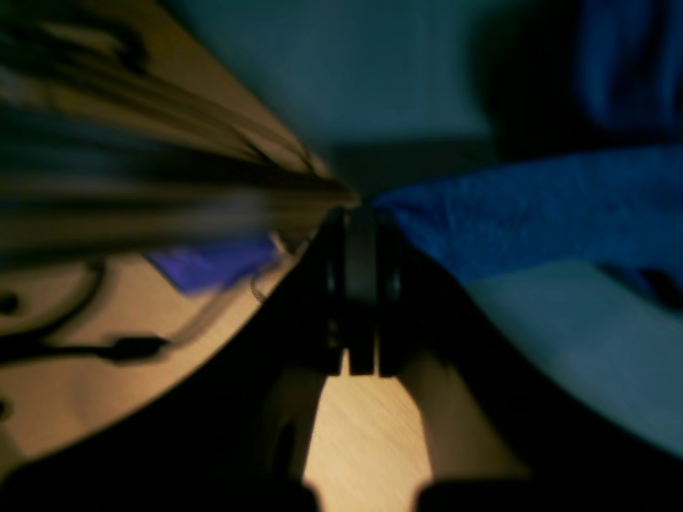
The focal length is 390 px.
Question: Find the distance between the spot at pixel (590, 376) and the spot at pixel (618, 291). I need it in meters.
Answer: about 0.04 meters

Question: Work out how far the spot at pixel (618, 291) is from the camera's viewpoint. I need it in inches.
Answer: about 7 inches

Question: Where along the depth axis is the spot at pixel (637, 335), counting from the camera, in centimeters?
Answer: about 17 centimeters

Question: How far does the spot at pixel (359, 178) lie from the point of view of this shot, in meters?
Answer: about 0.20 meters

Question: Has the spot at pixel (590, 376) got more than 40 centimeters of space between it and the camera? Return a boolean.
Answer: false

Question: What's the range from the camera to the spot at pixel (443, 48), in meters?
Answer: about 0.18 meters

